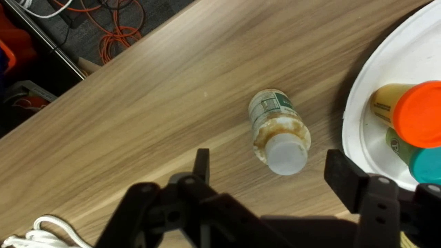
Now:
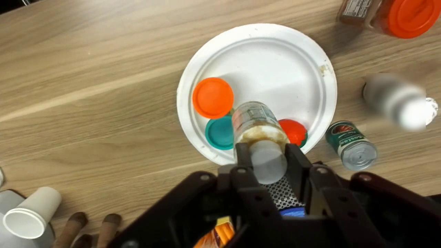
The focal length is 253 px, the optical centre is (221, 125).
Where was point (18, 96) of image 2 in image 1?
[122, 171]
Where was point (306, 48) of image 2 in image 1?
out of view
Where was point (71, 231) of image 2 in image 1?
out of view
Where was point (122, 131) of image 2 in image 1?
[255, 186]
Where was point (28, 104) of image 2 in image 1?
[135, 178]
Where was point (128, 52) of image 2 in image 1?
[259, 80]
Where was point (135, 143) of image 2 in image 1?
[274, 197]
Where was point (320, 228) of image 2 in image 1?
on the gripper
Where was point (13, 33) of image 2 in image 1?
[107, 95]
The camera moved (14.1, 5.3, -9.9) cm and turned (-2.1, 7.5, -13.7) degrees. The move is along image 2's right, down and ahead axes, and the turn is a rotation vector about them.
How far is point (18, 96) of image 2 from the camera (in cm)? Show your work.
Match in image 1: (122, 171)
Lens distortion: small
Corrected for the turn = (122, 171) rotated by (2.1, -7.5, 13.7) degrees = (75, 134)
Parallax in x = 75 - 18 = 57 px
Pixels from centre = 75 - 221 = -146 px
Depth = (focal length * move right - pixels from centre * move ahead) / parallax = (253 * 14.1 - (-146) * (-9.9)) / 57 = (3567.3 - 1445.4) / 57 = 2121.9 / 57 = 37.2 cm
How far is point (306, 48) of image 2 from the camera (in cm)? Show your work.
Match in image 1: out of view, so can't triangulate
Estimated depth: about 31.4 cm
